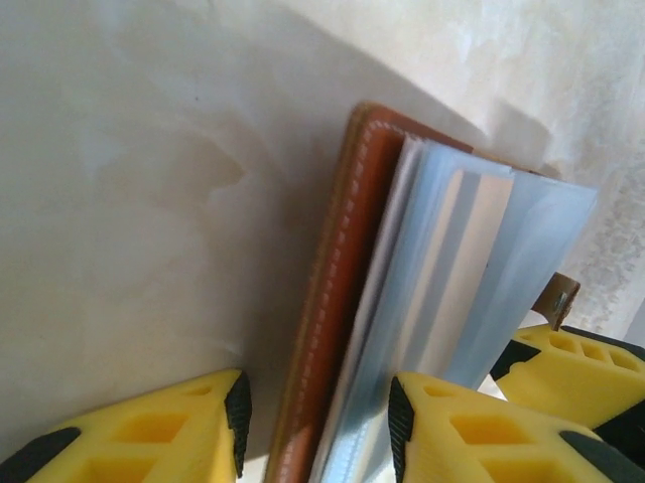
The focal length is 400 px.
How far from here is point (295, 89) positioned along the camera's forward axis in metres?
0.07

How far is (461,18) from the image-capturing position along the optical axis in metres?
0.10

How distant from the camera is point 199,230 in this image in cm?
7.2

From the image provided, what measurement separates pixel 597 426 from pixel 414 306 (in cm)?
12.0

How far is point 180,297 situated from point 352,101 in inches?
2.08

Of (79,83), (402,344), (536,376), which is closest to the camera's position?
(79,83)

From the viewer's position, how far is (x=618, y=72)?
6.97 inches

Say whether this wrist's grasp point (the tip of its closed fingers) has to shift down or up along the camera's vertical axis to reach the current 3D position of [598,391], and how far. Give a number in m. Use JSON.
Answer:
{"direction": "down", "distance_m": 0.024}

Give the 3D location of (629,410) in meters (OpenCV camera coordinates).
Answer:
(0.123, 0.065, 0.154)

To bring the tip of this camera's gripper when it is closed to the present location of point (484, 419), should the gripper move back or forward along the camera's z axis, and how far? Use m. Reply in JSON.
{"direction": "back", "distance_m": 0.024}

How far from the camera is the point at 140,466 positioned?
0.188 feet

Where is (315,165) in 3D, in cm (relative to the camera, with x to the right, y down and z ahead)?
(0.0, -1.7, 8.4)

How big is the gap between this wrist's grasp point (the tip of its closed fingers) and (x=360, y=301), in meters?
0.02

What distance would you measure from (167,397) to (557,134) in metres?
0.17

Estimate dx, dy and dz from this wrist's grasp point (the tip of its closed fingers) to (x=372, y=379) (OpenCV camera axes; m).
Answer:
(0.014, 0.002, 0.012)

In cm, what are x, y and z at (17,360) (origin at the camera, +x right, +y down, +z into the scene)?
(-4.6, 1.8, 6.0)

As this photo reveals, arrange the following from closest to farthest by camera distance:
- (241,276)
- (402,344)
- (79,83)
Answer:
1. (79,83)
2. (241,276)
3. (402,344)

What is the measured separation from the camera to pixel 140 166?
0.201 ft

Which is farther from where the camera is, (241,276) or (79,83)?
(241,276)

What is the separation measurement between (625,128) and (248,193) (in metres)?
0.23

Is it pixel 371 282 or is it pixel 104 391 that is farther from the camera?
pixel 371 282

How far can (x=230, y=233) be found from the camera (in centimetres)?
7.6

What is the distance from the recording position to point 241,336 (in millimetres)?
88

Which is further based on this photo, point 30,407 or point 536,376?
point 536,376

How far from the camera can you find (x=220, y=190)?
0.235ft

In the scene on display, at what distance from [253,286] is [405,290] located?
0.126 ft

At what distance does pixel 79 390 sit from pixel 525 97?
0.485 feet
